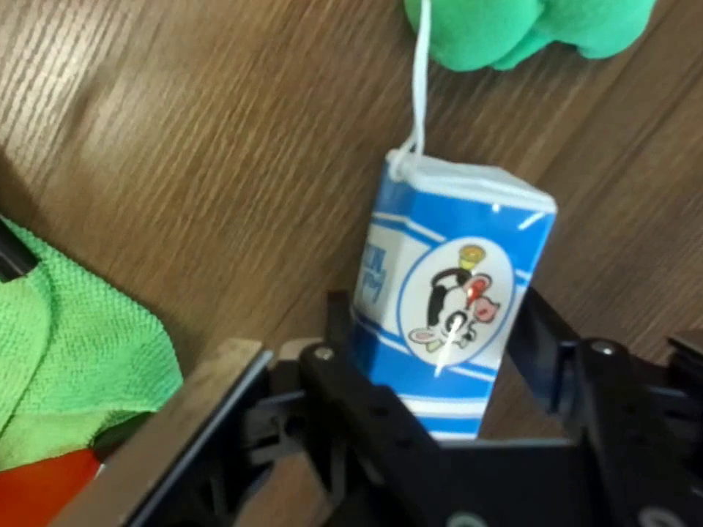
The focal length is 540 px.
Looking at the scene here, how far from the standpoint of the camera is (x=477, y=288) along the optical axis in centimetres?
14.9

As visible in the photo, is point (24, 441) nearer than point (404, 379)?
No

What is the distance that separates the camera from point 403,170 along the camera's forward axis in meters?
0.147

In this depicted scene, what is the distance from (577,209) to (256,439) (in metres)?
0.139

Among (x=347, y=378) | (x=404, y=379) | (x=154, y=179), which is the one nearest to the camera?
(x=347, y=378)

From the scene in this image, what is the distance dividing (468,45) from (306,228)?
3.13 inches

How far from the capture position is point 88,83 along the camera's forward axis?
0.550ft

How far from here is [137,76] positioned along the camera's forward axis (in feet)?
0.550

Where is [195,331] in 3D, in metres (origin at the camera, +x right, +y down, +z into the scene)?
(-0.059, 0.026, 0.203)

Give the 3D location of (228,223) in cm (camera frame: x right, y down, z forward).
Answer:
(-4.3, -1.4, 18.8)

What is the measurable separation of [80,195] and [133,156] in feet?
0.077

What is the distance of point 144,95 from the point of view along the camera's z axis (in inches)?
6.69

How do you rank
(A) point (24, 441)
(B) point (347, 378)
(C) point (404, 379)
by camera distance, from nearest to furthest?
(B) point (347, 378), (C) point (404, 379), (A) point (24, 441)

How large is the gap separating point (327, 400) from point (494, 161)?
4.47 inches

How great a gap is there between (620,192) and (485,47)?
79 millimetres

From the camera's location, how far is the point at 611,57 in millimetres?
173

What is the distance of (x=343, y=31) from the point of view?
0.545 ft

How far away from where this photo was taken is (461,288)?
0.148 m

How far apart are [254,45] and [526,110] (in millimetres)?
90

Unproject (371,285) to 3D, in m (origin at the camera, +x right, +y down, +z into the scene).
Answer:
(0.006, 0.006, 0.161)

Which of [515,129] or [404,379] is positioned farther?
[515,129]

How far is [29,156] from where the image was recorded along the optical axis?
0.175 meters

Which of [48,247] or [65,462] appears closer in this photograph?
[48,247]
